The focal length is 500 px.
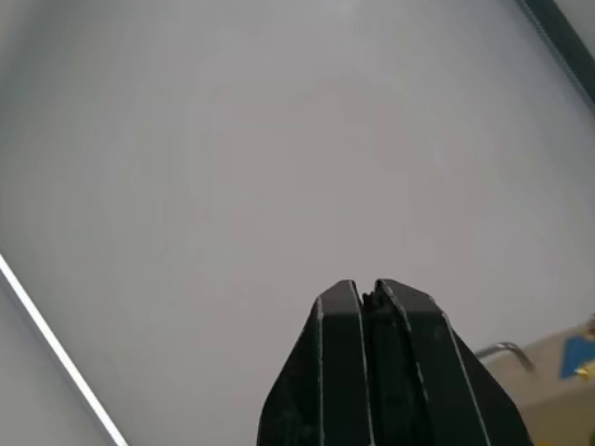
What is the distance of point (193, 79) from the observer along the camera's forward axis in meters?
0.824

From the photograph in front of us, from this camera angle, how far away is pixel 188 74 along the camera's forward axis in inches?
32.53

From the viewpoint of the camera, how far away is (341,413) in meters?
0.062

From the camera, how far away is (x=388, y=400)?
6.6cm

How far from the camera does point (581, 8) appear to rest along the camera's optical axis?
0.582 m

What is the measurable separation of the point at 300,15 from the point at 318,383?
74.3cm

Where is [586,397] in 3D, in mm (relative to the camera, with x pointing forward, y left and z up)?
(345, -206, -124)

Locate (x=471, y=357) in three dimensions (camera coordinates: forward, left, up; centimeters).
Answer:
(7.0, -2.5, -1.9)

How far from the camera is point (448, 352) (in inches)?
2.76

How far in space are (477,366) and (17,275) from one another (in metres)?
1.259

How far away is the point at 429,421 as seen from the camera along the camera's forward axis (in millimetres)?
61

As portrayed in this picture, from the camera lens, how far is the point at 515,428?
6.2cm

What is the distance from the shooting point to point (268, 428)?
0.063 m

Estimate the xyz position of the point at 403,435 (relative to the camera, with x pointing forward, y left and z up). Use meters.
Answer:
(0.062, -0.013, -0.027)

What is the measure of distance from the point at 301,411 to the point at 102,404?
1.203 m
